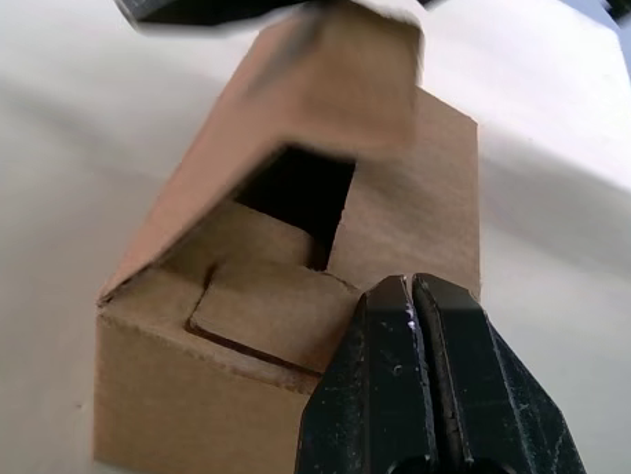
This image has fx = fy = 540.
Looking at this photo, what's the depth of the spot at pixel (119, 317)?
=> It's roughly 77 mm from the lens.
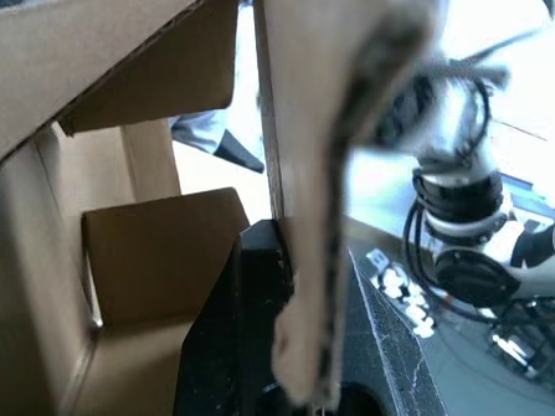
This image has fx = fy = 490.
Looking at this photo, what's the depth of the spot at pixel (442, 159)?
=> It's roughly 336 mm from the lens.
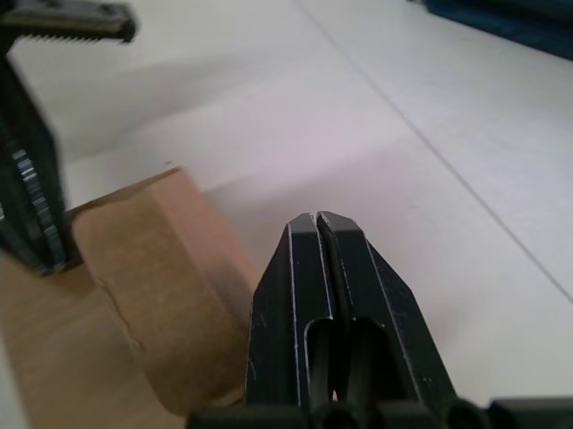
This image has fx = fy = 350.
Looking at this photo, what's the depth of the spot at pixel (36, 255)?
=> It's roughly 105 mm from the lens.
